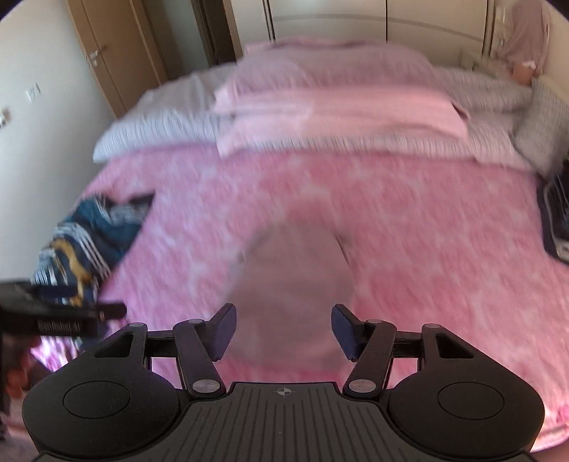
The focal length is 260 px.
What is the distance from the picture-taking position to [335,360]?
16.72 inches

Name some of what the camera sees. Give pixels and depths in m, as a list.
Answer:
- door [114, 53]: 1.524 m

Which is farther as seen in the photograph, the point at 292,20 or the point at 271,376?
the point at 292,20

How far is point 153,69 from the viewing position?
2045 mm

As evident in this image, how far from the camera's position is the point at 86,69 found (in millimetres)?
1393

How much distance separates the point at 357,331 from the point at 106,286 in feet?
2.403

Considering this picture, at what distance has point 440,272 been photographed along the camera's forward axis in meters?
0.514

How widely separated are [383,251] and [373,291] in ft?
0.362

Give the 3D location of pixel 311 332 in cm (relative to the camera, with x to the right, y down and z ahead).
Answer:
(6.3, 16.9, 45.6)

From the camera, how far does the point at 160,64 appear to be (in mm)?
2128

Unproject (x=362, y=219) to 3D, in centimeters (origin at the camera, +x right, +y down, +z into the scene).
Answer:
(21.7, -5.3, 64.1)

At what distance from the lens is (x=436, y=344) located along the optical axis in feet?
0.224

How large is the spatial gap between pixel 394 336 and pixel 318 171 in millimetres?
734

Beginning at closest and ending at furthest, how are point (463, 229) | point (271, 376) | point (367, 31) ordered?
1. point (271, 376)
2. point (463, 229)
3. point (367, 31)

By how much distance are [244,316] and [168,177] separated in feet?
2.045

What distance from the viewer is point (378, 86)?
0.602 metres

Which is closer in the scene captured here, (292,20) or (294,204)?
(294,204)

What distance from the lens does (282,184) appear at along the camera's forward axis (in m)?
0.754
